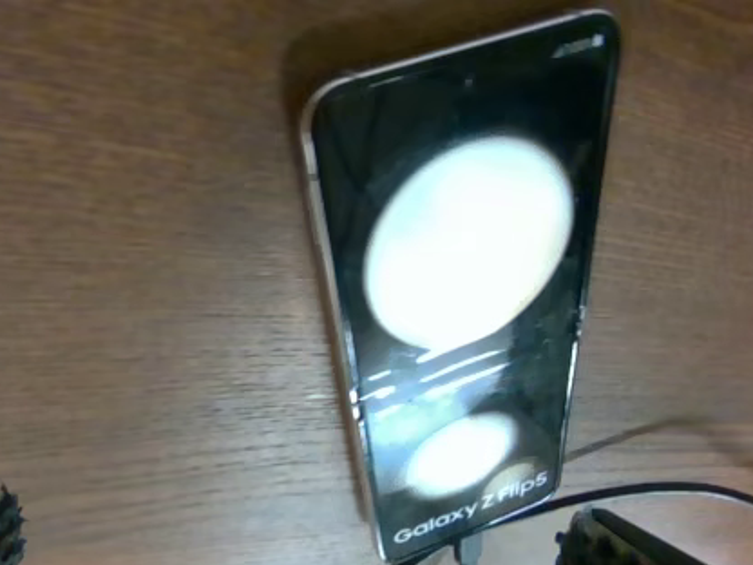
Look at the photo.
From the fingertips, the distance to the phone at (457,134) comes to 8 cm.
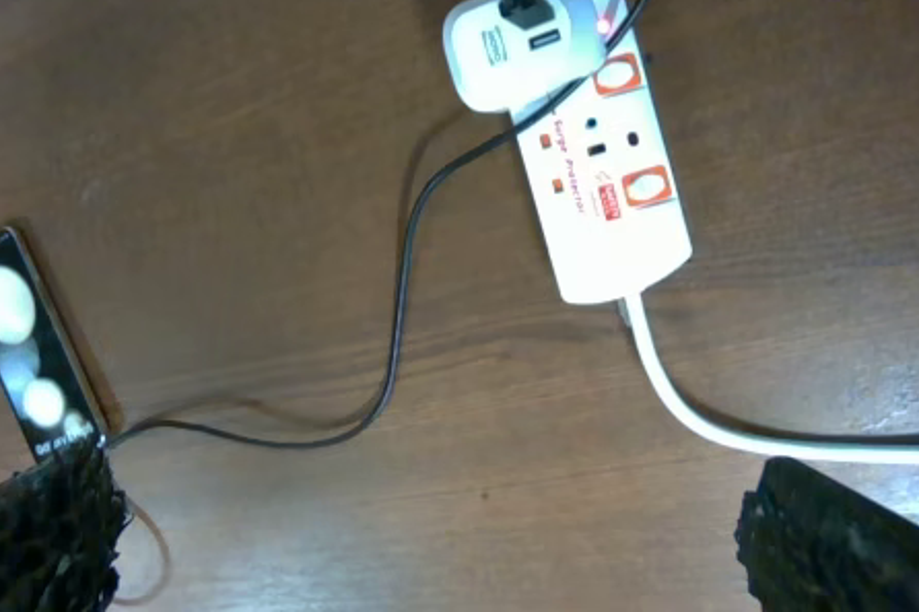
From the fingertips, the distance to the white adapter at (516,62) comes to 23 cm.
